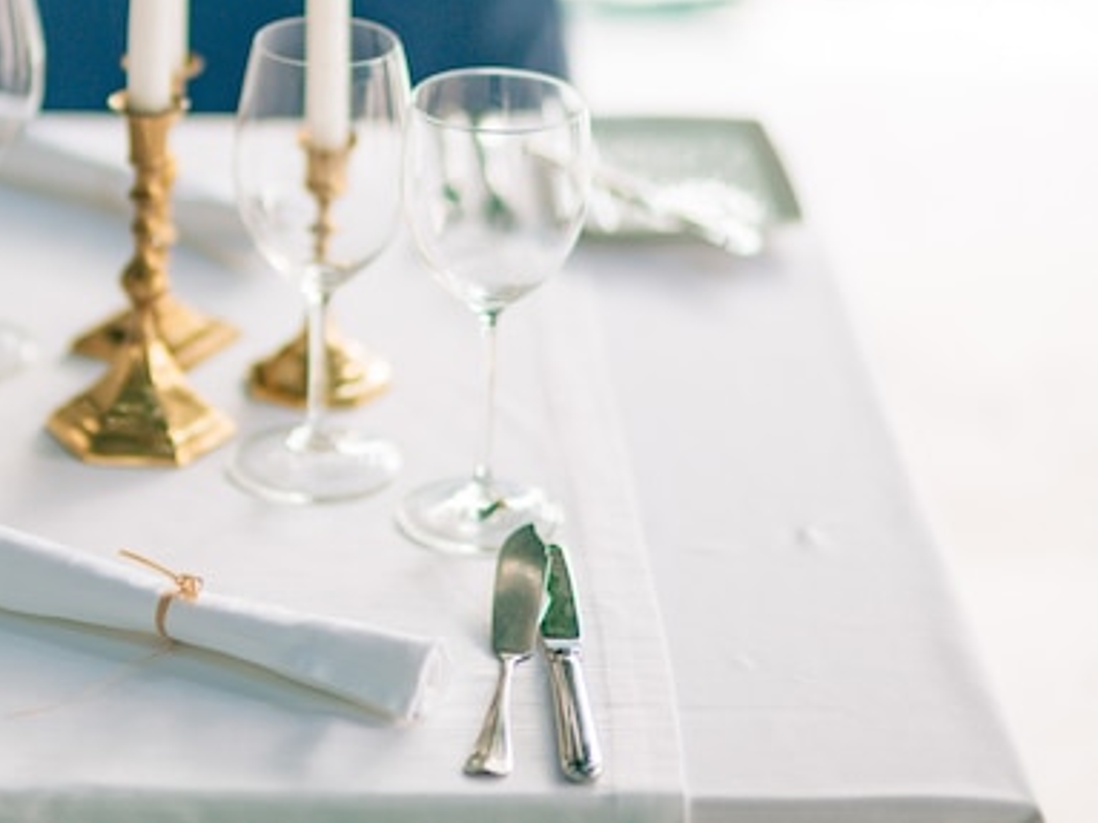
The distance between the lens and the folded white napkin located at [190, 620] is 1.6 meters.
The distance between the lens and the wine glass located at [319, 225] is 1.7 meters.
Tip to tip, the wine glass located at [319, 225] measures about 0.2 meters.
